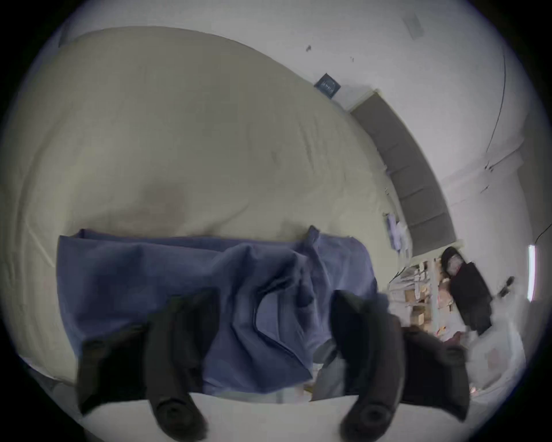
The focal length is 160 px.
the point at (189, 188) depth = 14.4cm.
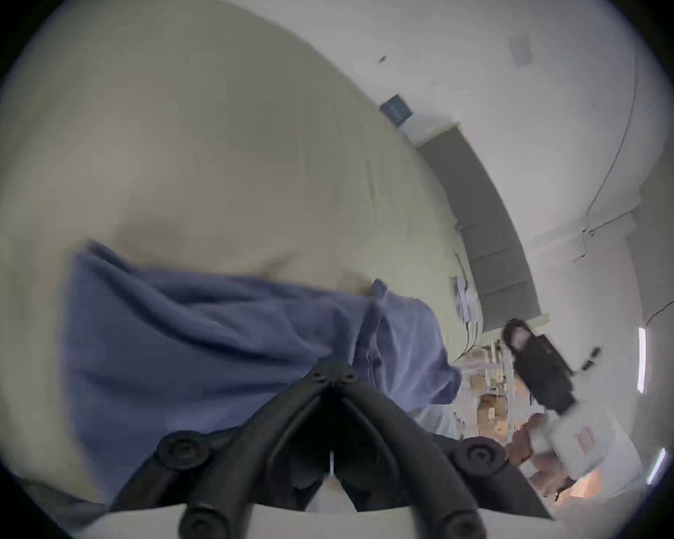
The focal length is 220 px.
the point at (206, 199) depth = 13.6cm.
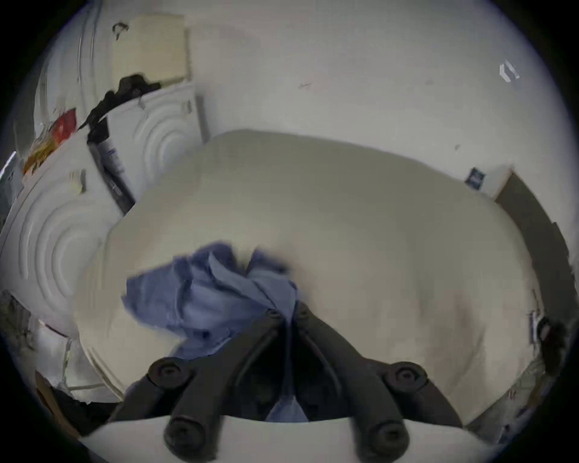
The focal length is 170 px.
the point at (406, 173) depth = 60.2cm.
